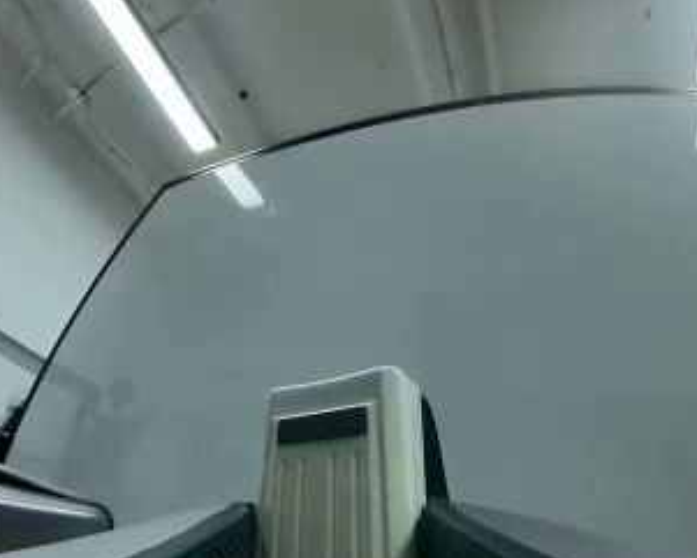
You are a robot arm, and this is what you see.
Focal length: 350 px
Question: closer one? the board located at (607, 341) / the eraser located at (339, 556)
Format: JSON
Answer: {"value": "eraser"}

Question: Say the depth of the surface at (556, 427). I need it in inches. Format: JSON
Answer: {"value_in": 6.9}

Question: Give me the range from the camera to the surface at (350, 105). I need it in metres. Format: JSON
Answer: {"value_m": 2.439}

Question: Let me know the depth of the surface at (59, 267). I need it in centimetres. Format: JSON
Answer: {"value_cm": 244.9}

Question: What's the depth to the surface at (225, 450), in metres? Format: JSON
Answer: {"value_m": 0.250}

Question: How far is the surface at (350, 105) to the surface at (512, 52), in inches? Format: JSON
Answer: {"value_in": 45.0}

